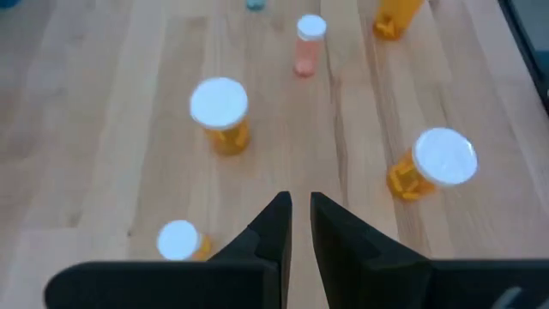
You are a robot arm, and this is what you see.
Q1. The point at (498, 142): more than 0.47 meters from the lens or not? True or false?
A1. false

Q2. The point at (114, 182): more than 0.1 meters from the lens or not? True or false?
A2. true

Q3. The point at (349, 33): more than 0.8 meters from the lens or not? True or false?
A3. false

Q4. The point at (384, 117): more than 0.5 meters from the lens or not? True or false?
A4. false

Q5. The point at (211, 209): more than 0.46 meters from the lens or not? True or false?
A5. false

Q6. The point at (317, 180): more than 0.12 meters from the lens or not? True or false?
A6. true

